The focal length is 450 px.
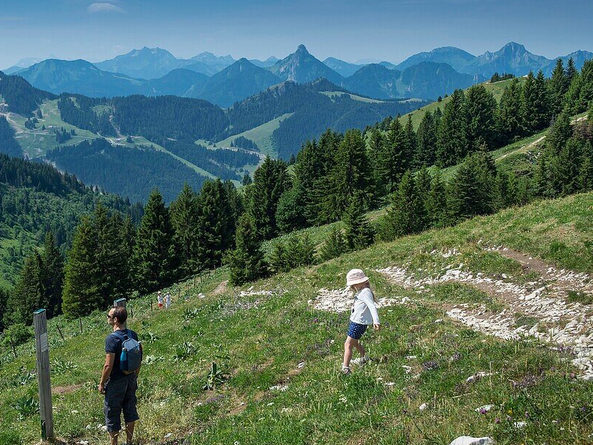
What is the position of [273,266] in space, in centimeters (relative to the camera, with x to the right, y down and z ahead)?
(-240, 449, 4607)

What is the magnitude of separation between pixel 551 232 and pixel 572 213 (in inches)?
87.1

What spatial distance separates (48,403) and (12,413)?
484 cm

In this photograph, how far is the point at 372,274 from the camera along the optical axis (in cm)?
2325

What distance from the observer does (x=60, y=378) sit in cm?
1709

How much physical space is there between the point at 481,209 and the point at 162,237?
4448 cm

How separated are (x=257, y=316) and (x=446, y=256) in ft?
30.5

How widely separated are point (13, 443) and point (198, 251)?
60300 mm

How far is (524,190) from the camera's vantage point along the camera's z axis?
68941 mm

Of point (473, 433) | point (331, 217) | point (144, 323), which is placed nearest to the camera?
point (473, 433)

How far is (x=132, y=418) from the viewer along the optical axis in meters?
9.70

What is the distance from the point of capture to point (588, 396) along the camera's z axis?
7.53m

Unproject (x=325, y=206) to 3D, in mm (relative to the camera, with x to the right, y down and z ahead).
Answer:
(4597, -2571, 74730)

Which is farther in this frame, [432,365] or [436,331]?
[436,331]

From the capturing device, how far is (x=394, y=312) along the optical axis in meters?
16.0

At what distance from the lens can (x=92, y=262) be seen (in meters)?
59.5

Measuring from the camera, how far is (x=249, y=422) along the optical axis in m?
10.0

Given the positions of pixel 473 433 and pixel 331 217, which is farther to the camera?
pixel 331 217

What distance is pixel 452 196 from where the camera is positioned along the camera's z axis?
6050 cm

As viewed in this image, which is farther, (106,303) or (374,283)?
(106,303)

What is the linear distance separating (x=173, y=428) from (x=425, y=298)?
10.7 metres

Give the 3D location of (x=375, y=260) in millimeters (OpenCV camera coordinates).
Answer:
(4349, 2107, 25977)

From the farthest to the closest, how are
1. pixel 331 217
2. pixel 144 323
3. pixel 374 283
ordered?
1. pixel 331 217
2. pixel 144 323
3. pixel 374 283
